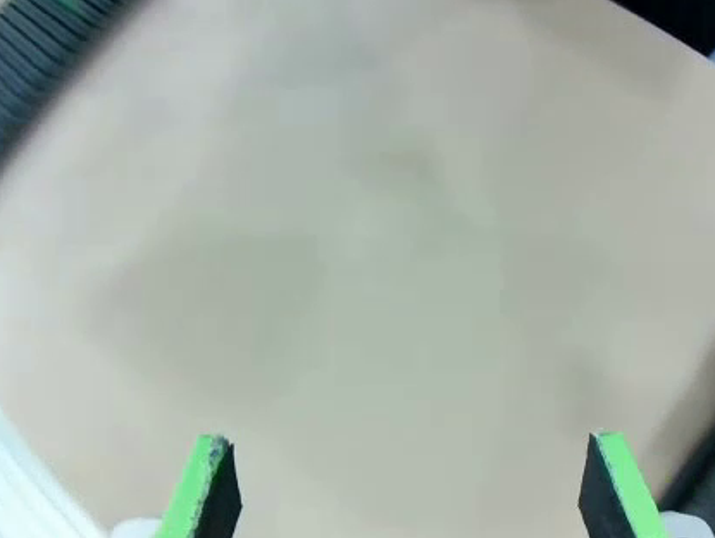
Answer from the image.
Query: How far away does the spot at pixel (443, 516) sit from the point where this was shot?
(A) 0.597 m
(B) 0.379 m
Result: (B)
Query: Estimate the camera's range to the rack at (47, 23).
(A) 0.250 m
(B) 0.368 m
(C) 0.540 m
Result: (C)
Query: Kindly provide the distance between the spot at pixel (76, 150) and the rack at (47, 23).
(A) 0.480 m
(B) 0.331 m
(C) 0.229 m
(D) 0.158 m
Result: (D)
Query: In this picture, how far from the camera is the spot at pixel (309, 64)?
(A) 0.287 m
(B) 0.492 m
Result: (B)
